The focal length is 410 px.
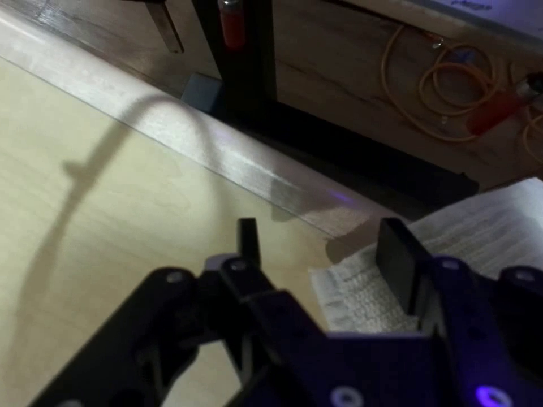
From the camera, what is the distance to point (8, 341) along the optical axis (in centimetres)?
19.7

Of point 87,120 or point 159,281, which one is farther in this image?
point 87,120

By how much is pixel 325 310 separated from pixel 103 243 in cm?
11.1

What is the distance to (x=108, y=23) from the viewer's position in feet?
3.339

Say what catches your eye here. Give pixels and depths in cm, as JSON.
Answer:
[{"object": "towel", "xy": [510, 226], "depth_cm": 19.3}]

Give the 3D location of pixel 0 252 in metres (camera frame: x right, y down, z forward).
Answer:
(-0.136, 0.025, 0.201)

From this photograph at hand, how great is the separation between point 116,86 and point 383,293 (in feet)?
0.533

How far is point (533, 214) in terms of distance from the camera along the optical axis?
0.200m

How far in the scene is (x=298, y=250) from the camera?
199 millimetres

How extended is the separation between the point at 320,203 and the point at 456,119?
91.0 centimetres

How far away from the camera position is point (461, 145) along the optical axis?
39.01 inches

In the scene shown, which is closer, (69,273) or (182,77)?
(69,273)

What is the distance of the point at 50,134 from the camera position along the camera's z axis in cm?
20.7

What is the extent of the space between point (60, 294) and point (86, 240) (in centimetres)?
2.9

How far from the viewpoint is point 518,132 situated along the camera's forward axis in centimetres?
99.8

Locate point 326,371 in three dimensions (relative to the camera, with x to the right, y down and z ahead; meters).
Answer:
(0.010, 0.031, 0.076)

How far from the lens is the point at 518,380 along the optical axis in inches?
3.00

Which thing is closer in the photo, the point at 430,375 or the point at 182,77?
the point at 430,375
